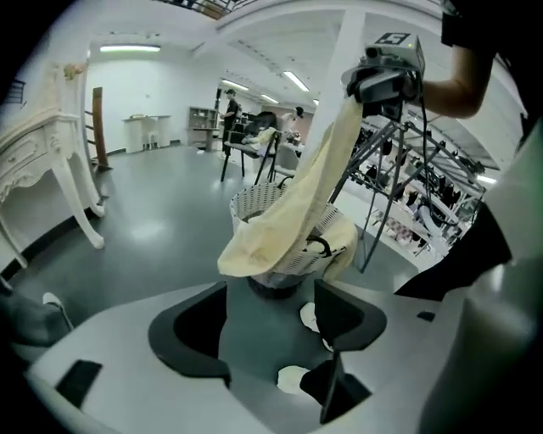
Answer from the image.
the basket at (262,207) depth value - 624 mm
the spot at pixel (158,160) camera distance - 1610 mm
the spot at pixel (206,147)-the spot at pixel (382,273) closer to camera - the spot at pixel (382,273)
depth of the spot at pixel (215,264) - 635 mm
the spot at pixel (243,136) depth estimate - 1023 mm
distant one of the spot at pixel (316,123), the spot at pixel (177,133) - the spot at pixel (177,133)
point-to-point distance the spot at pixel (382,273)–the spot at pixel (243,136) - 1698 mm
